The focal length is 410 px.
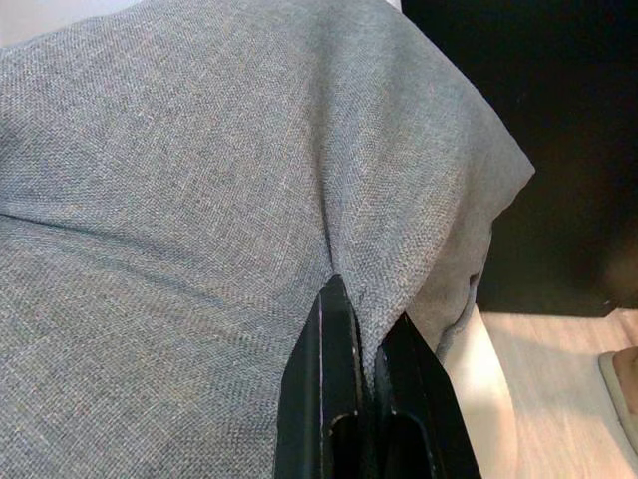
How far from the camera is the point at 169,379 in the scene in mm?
86

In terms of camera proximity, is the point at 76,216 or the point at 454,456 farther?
the point at 76,216

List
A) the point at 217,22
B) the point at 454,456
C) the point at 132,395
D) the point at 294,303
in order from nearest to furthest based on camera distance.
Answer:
the point at 454,456
the point at 132,395
the point at 294,303
the point at 217,22

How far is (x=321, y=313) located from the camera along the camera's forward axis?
83 mm

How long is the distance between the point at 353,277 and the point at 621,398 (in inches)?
34.67

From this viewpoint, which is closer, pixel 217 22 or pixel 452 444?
pixel 452 444

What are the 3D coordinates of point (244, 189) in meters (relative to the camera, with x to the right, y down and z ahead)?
(-0.021, -0.013, 0.116)

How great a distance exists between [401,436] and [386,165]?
70 millimetres

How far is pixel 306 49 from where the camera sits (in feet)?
0.462

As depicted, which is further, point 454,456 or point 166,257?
point 166,257

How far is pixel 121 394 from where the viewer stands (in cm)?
8.2

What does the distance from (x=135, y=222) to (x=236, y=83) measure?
2.10 inches

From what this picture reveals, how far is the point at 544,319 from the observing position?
848 mm

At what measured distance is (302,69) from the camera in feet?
0.445

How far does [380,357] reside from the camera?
0.076 metres

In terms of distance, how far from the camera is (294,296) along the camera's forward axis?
0.106m

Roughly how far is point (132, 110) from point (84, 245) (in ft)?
0.130

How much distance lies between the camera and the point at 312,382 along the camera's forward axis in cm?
7.0

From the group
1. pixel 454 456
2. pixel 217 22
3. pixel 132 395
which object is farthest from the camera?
pixel 217 22

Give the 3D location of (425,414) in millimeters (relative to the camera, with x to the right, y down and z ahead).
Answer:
(17, 29, 66)

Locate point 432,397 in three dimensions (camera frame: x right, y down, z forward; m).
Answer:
(0.019, 0.028, 0.070)

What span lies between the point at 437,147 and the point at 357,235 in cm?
4.6
